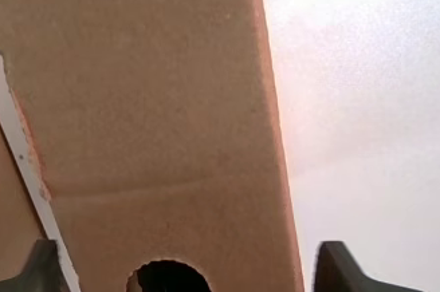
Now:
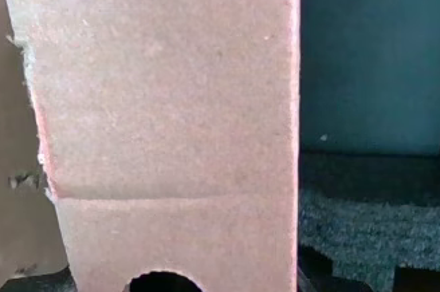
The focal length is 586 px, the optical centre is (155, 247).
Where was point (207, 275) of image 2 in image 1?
moved
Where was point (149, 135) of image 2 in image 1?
moved
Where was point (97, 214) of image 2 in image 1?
moved
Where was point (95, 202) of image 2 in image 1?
moved
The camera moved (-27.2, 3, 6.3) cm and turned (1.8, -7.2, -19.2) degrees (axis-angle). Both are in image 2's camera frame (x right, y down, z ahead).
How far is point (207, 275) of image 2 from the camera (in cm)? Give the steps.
In image 1: it moved, so can't triangulate
Depth: about 13.9 cm
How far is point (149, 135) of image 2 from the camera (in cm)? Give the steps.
In image 1: it moved, so can't triangulate
Depth: about 12.5 cm
